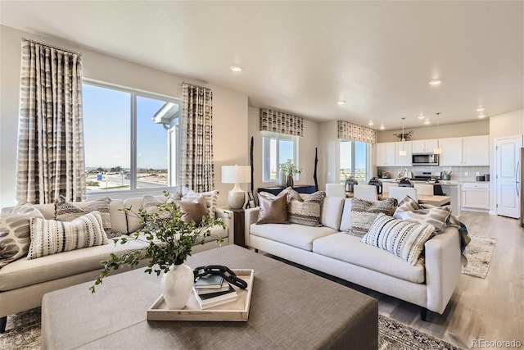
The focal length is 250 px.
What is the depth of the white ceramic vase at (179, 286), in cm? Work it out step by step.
Edges: (177, 264), (177, 310)
True span ≈ 21.7 cm
Apparent span = 310 − 264 = 46 px
Depth = focal length × true span / apparent span = 250 × 21.7 / 46 = 117.9 cm
